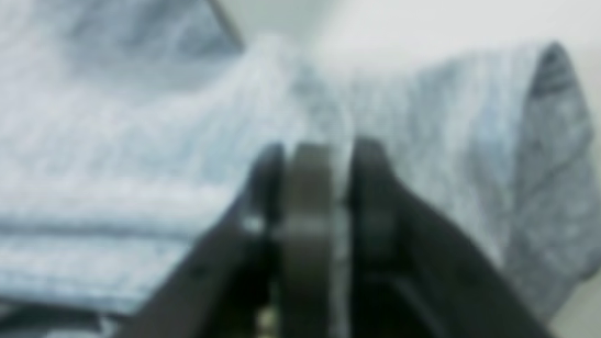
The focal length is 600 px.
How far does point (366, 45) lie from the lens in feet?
0.500

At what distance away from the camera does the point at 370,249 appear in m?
0.088

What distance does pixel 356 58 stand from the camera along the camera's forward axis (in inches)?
6.02

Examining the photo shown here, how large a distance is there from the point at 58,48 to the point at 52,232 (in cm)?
4.7

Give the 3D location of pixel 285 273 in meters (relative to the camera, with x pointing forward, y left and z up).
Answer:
(0.089, 0.002, -0.016)

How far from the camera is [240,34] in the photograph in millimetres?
157

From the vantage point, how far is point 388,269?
87 mm

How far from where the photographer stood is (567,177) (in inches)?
4.90

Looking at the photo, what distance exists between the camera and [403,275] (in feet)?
0.274

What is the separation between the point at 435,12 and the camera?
0.148 meters

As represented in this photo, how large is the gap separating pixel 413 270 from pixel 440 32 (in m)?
0.083

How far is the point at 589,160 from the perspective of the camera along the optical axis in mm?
128

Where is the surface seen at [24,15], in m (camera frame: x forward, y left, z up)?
(0.160, 0.070, 0.038)

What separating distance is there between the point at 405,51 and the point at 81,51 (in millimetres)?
80

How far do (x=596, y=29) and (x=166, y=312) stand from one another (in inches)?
4.54

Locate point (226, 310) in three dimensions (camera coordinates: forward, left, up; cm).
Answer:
(7.8, 1.0, -1.9)
